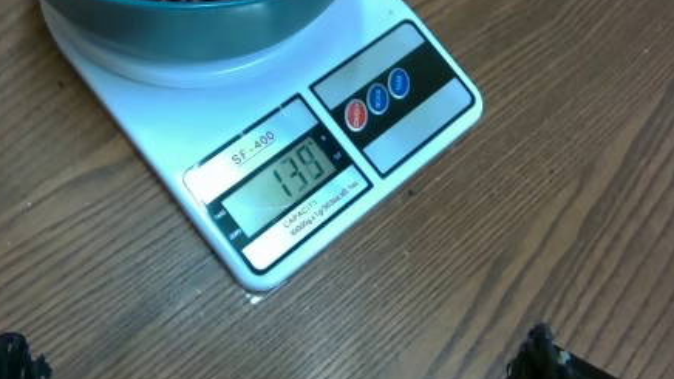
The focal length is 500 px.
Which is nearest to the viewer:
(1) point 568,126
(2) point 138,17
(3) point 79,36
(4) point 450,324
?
(2) point 138,17

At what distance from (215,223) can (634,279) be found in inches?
8.09

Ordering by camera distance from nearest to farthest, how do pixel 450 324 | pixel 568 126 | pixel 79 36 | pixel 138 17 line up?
pixel 138 17 → pixel 79 36 → pixel 450 324 → pixel 568 126

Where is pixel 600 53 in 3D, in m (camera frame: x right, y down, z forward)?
(0.150, -0.078, 0.304)

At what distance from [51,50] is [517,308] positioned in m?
0.261

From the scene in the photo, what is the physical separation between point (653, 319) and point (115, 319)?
251 mm

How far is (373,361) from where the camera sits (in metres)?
0.224

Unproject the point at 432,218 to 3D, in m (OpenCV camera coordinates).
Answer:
(0.045, 0.014, 0.251)

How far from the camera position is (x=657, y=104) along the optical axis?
30.0 cm

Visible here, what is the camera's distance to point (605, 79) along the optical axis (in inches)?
11.75

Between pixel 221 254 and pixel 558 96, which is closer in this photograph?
pixel 221 254

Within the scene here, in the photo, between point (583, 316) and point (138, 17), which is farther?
point (583, 316)

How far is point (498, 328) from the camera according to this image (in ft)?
0.787

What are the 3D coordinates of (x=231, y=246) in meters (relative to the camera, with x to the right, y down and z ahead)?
(-0.045, 0.024, 0.210)

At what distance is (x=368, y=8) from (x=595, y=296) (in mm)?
179

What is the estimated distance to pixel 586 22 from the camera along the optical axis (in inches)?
12.19

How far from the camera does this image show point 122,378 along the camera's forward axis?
0.658ft

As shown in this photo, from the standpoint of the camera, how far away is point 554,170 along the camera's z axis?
0.273 meters

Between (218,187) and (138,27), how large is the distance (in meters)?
0.078

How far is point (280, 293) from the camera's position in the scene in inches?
8.84

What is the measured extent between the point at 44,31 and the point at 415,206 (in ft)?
0.684

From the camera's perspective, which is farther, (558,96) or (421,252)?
(558,96)

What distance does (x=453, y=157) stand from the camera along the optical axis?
0.866ft
